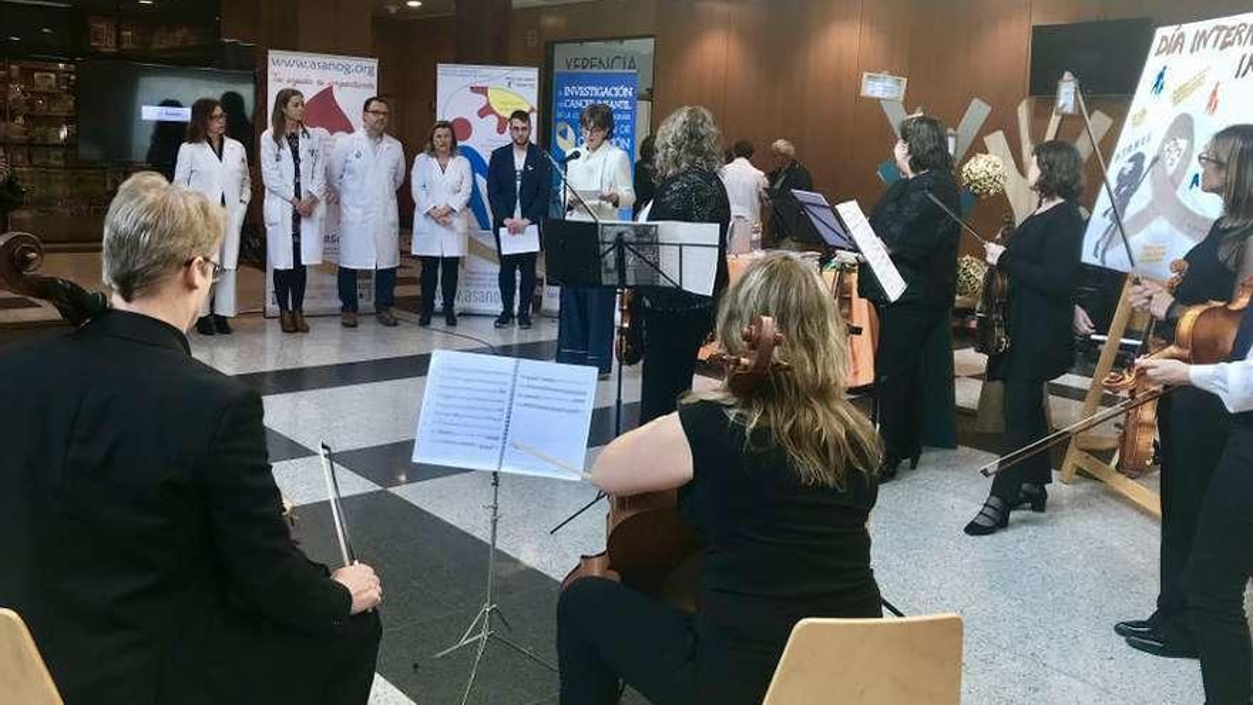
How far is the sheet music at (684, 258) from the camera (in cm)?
401.4
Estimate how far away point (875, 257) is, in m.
4.10
